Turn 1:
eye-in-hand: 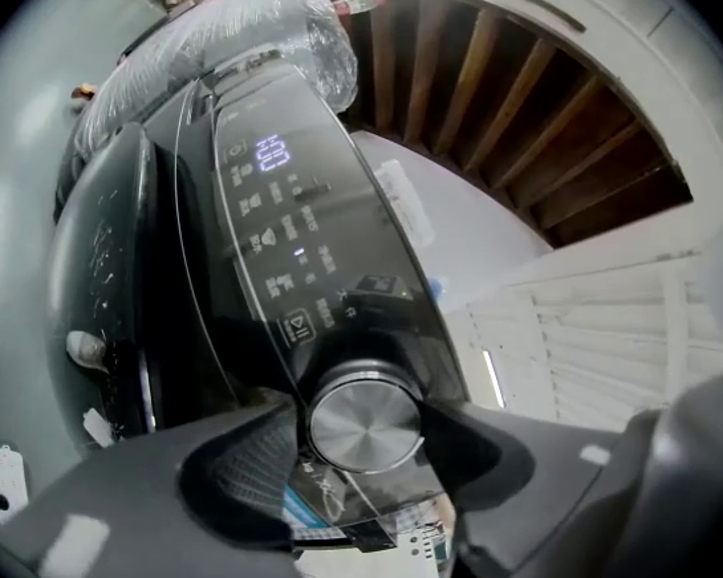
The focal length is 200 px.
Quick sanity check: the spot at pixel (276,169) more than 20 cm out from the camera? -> no
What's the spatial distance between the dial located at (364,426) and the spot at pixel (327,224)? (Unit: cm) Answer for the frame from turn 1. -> 10.9
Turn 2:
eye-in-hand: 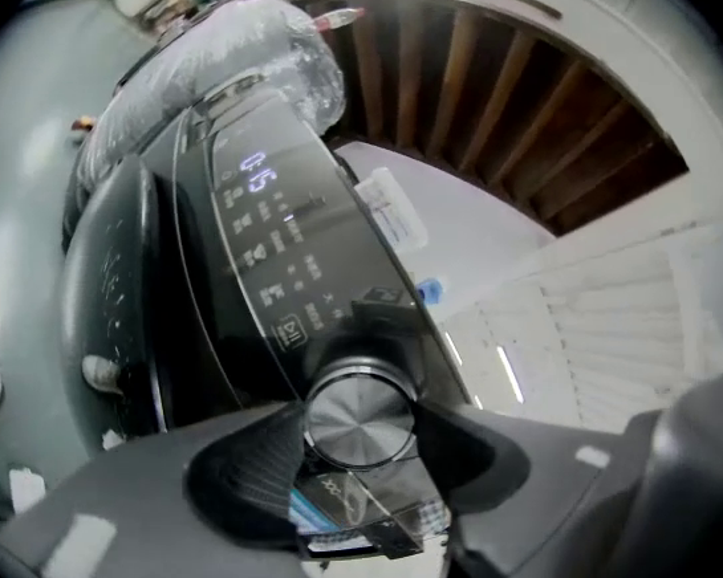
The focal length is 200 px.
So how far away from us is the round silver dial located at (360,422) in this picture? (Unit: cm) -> 8.8
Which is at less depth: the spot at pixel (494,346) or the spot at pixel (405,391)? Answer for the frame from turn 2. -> spot at pixel (405,391)
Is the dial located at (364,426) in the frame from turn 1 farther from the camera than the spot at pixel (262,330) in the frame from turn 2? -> no
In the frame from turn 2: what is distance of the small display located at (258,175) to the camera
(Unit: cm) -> 13.1
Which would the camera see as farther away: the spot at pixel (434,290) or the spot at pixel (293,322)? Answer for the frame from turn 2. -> spot at pixel (434,290)
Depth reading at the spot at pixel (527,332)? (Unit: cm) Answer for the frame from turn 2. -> 237.5
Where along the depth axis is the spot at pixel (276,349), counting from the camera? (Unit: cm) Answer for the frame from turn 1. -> 10.4
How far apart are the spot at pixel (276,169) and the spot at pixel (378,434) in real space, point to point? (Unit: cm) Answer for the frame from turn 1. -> 16.7
